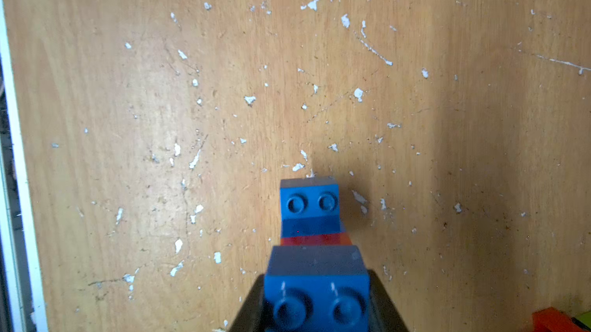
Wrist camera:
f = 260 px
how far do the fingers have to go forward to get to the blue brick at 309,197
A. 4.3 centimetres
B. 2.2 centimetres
A
